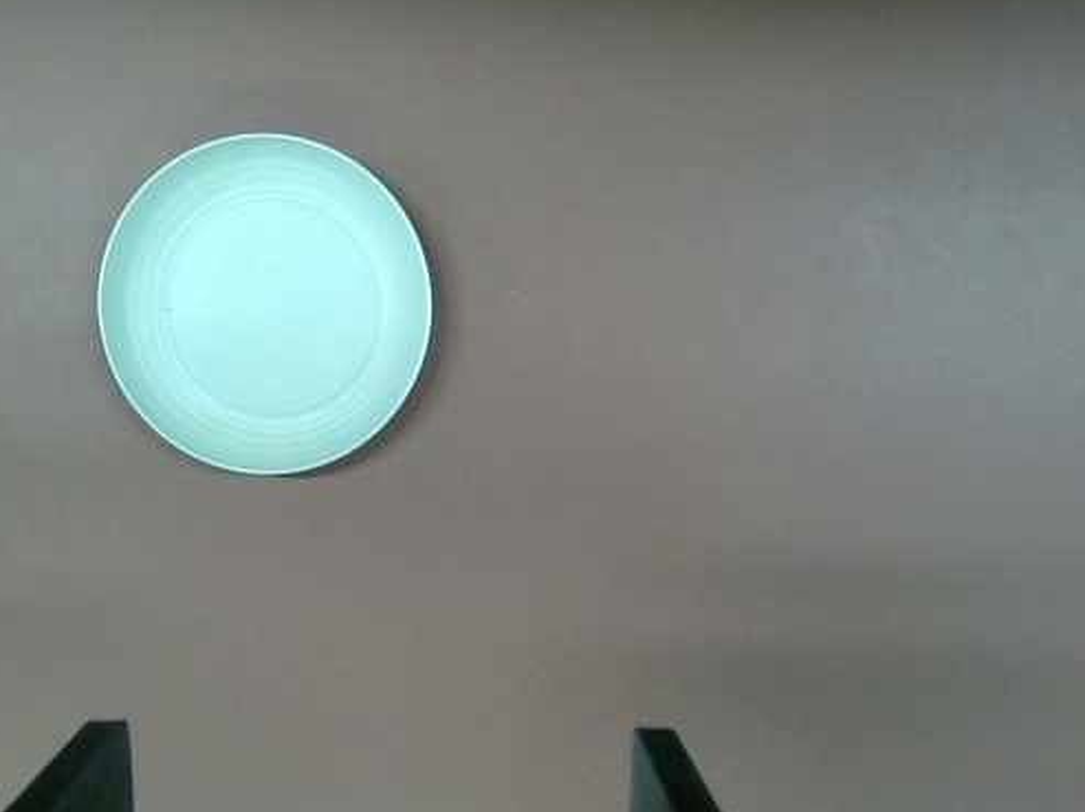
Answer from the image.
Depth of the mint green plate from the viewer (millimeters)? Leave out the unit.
589
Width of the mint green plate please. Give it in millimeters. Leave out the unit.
228
